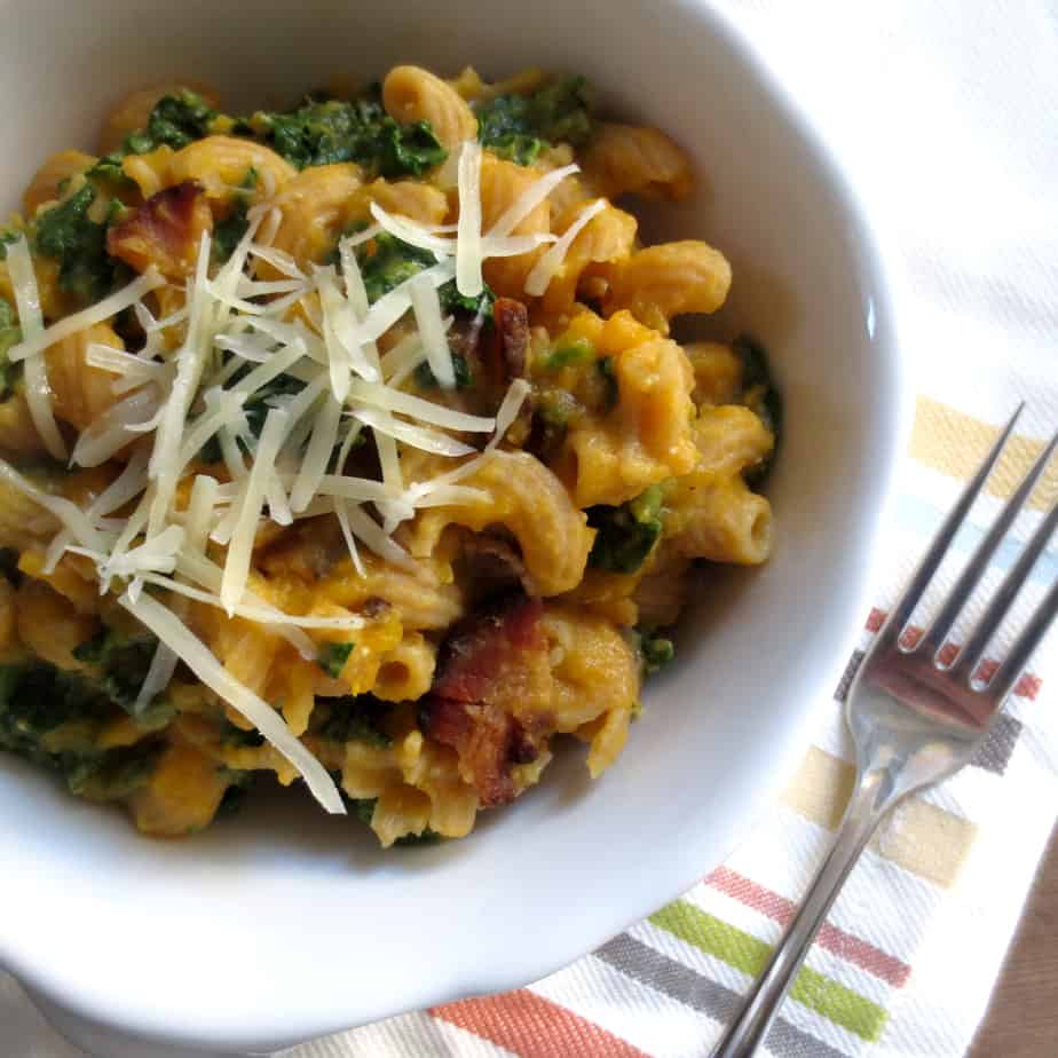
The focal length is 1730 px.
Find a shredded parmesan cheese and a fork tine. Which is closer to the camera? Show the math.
Shredded parmesan cheese: pixel (235, 695), depth ≈ 22.7 cm
Fork tine: pixel (945, 538), depth ≈ 29.3 cm
Comparison: 22.7 < 29.3
Closer to the camera: shredded parmesan cheese
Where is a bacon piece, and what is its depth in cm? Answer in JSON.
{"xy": [494, 696], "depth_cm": 23.8}
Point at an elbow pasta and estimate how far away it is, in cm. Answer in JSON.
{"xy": [637, 164], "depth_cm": 26.0}
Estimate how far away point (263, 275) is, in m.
0.242
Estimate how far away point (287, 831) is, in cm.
26.1
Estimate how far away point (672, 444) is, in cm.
23.5
